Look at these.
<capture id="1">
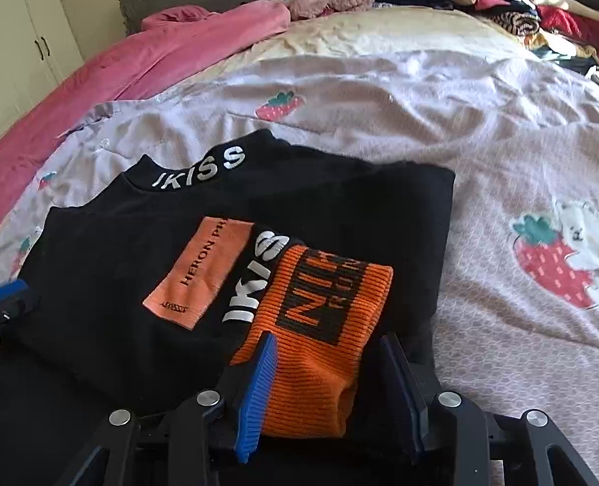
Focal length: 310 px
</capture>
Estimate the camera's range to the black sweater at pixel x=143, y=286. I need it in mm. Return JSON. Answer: {"estimate_mm": 166}
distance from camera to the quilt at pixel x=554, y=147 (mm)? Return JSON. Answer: {"estimate_mm": 174}
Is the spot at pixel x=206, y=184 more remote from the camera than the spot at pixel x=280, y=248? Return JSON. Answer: {"estimate": true}
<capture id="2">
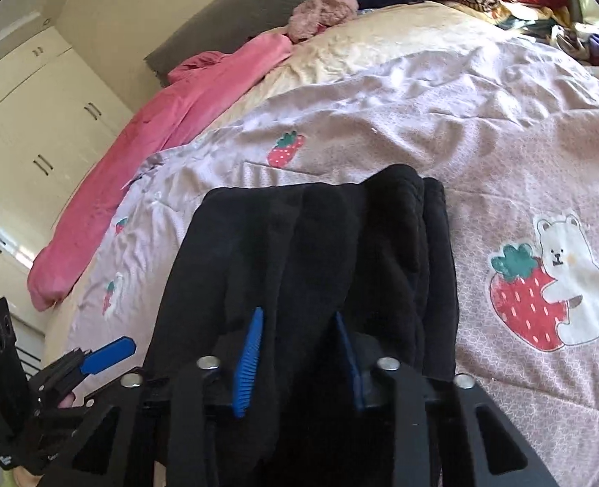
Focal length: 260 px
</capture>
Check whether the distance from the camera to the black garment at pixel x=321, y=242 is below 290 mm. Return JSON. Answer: {"estimate": true}
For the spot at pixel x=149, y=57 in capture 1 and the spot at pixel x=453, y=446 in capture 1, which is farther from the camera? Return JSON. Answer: {"estimate": "spot at pixel x=149, y=57 in capture 1"}
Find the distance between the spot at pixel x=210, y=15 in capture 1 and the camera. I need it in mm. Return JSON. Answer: {"estimate_mm": 876}
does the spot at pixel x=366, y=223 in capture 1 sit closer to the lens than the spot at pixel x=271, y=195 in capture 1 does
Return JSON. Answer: {"estimate": true}
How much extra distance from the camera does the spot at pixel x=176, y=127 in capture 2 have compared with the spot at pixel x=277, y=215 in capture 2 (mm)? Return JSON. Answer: {"estimate_mm": 572}
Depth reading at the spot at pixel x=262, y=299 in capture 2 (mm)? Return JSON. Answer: {"estimate_mm": 126}
